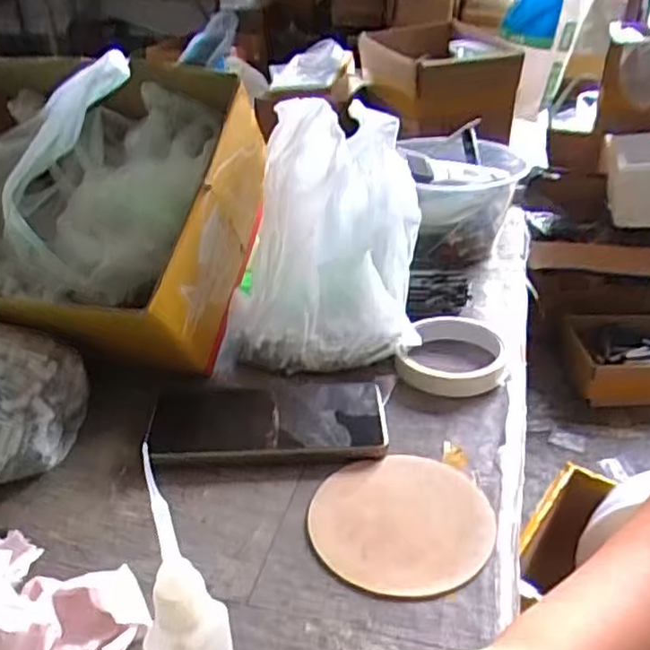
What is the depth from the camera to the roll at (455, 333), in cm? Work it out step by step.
Edge pixels: (395, 357), (506, 357)
Actual span across the view ≈ 8.8 cm
Apparent span = 506 - 395 = 111 px
Focal length ≈ 670 px
Distance from the camera = focal length × actual span / apparent span = 670 × 8.8 / 111 = 53.1 cm
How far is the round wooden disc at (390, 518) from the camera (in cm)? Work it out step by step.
Edge pixels: (306, 526), (497, 526)
Actual span across the view ≈ 11.5 cm
Apparent span = 497 - 306 = 191 px
Distance from the camera = focal length × actual span / apparent span = 670 × 11.5 / 191 = 40.3 cm
